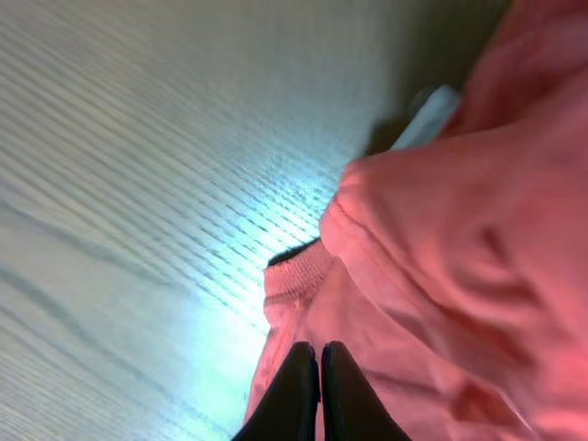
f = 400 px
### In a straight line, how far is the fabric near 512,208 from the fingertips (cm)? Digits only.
10.9

